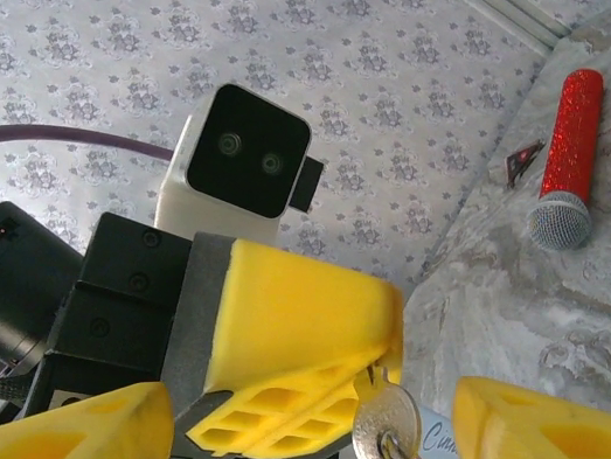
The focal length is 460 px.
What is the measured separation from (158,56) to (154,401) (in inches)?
26.47

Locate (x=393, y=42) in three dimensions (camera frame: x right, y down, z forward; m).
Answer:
(0.135, -0.289, 0.701)

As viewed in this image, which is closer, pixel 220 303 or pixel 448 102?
pixel 220 303

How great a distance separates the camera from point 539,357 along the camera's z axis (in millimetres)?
374

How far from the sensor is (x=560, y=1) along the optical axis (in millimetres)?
655

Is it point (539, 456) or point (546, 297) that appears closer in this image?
point (539, 456)

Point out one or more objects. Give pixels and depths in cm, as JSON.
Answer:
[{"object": "key", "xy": [386, 422], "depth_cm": 8.3}]

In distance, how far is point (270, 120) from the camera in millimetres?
171

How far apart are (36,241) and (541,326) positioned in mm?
384

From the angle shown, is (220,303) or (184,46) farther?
(184,46)

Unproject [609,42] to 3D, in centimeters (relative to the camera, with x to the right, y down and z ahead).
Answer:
(36.4, -22.4, 53.9)

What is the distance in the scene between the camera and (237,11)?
0.674 meters

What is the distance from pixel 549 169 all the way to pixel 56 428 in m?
0.459

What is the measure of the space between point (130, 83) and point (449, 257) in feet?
1.701

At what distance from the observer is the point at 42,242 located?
19.7 centimetres

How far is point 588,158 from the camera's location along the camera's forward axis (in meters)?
0.426

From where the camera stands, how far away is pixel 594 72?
48.5 cm

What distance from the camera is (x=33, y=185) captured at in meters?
0.655
